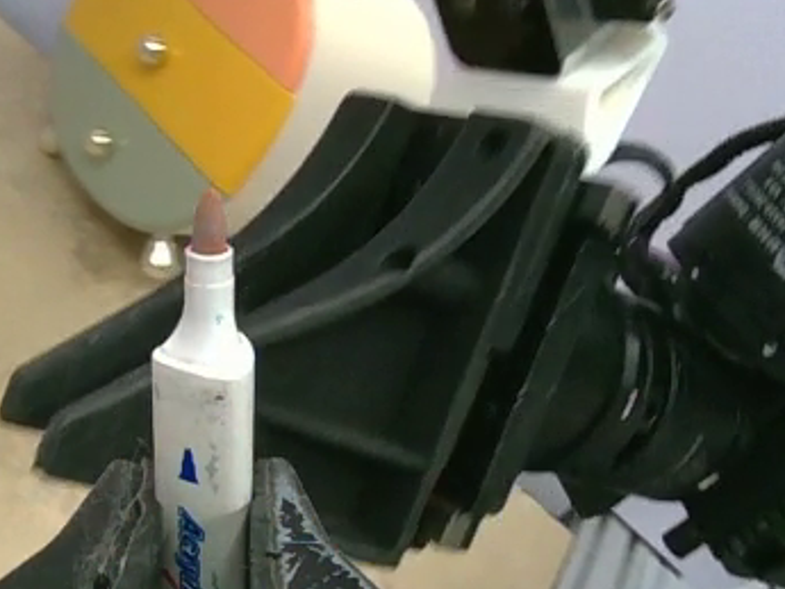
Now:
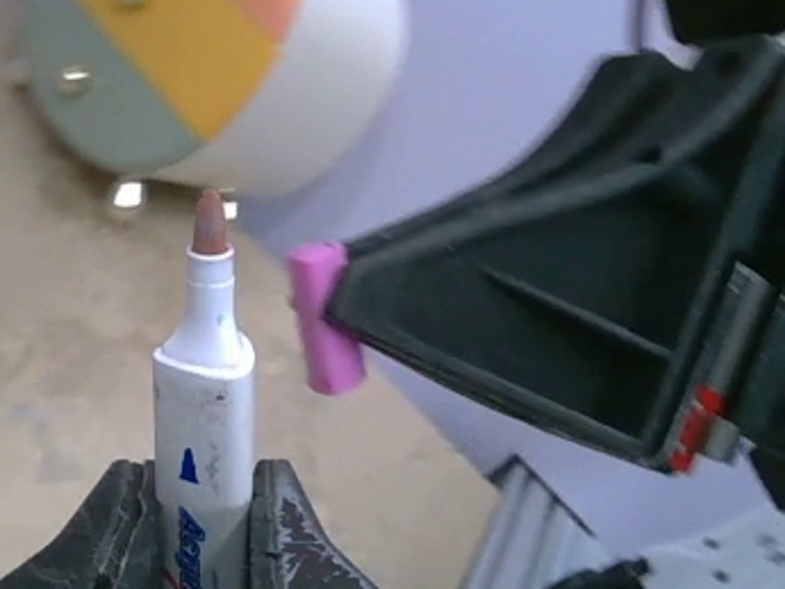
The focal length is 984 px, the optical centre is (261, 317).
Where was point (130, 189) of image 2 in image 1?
[163, 248]
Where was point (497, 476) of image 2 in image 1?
[567, 518]
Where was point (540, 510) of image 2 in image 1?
[618, 554]
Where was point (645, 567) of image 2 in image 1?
out of view
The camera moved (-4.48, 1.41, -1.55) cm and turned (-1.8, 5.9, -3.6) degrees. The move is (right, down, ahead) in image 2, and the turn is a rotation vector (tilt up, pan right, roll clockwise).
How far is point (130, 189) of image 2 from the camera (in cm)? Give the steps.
In image 1: (163, 248)
Lens distortion: small
Without the rotation = (163, 248) rotated by (1.8, -5.9, 3.6) degrees = (64, 206)
Disparity in x = 64 - 130 = -66 px
Pixels from centre = 64 - 261 = -197 px
Depth = (focal length × move right - pixels from centre × move ahead) / disparity = (984 × (-4.48) - (-197) × (-1.55)) / (-66) = (-4408.32 - 305.35) / (-66) = -4713.67 / (-66) = 71.4 cm
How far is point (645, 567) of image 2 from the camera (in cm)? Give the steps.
In image 1: out of view, so can't triangulate
Depth by eye ≈ 53.0 cm
